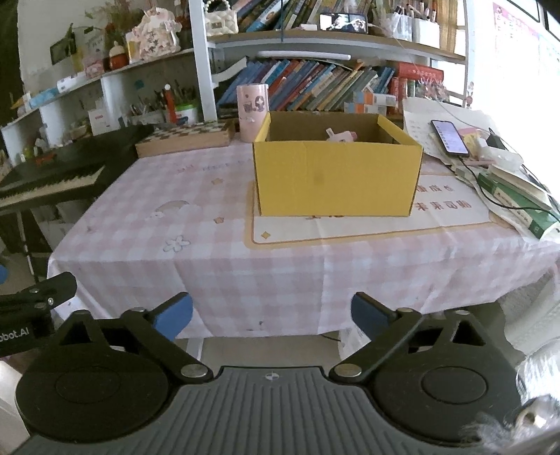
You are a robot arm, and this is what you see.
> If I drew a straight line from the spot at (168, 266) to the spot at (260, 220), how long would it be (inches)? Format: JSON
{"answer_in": 5.9}
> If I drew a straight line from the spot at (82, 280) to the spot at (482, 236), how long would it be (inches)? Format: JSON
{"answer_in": 26.5}
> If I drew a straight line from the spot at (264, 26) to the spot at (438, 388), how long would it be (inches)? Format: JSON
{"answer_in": 37.1}
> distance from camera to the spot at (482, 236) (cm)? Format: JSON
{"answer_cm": 32.4}
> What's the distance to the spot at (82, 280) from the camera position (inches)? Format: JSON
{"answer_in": 14.2}
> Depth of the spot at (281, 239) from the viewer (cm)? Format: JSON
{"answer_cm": 35.1}
